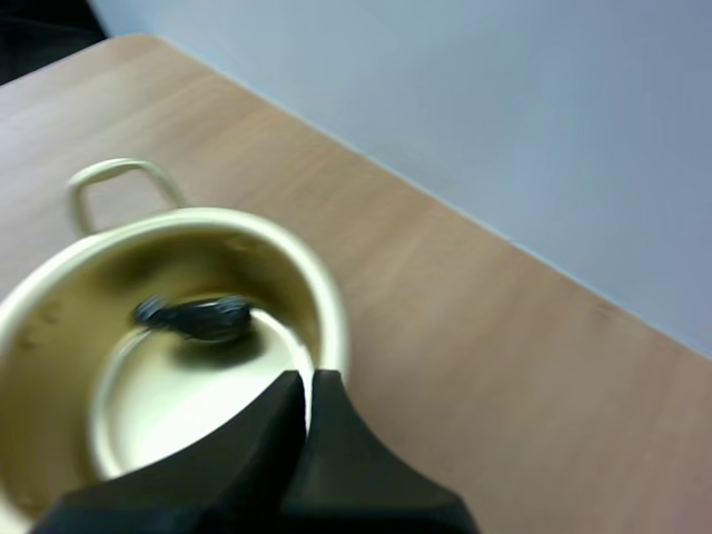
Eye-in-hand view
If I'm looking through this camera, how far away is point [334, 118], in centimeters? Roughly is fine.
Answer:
approx. 35 centimeters
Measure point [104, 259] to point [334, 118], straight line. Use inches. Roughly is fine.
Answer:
approx. 8 inches
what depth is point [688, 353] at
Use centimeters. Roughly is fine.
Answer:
approx. 25 centimeters
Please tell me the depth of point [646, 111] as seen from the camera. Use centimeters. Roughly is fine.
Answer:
approx. 19 centimeters
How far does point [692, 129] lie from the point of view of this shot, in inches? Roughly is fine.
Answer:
approx. 7 inches
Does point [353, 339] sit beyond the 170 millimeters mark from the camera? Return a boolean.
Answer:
true
